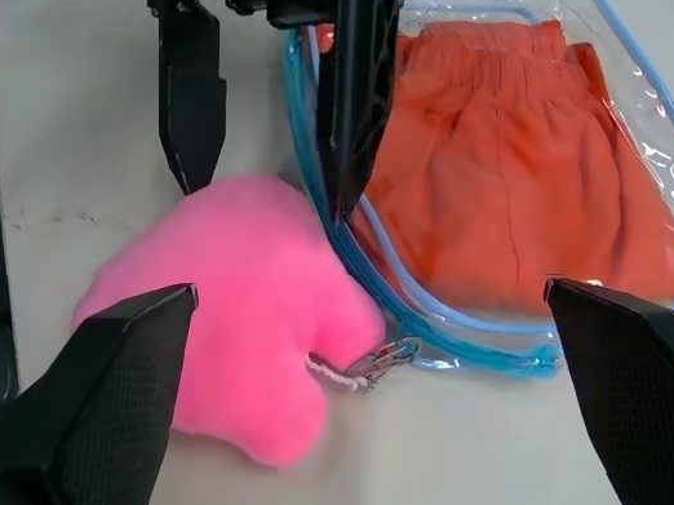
- I need to know which of the spot at (536,176) and the spot at (230,376) is farther from the camera.
- The spot at (536,176).
- Which one is closer up, the spot at (367,116) or the spot at (462,222)?
- The spot at (367,116).
- is the spot at (646,390) more distant from the lens than the spot at (231,249)
- No.
- Estimate the camera's range to the spot at (603,420).
- 0.080 m.
- What is the distance between the spot at (536,176) and the spot at (231,249), measured point to point?
- 0.150 m.
